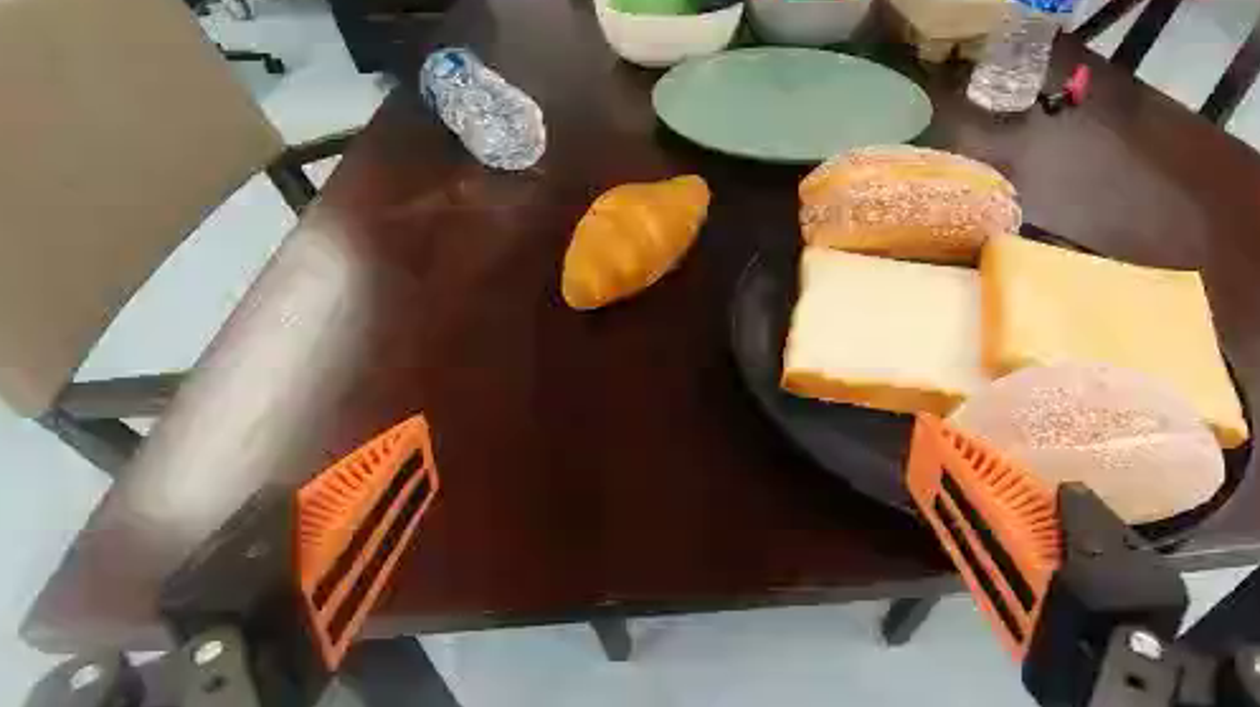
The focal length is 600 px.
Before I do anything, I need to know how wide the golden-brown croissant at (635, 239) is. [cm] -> 6.4 centimetres
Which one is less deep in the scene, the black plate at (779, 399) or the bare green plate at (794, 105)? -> The black plate
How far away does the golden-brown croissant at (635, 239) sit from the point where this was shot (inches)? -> 14.0 inches
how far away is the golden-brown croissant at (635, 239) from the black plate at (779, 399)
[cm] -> 12.7 centimetres
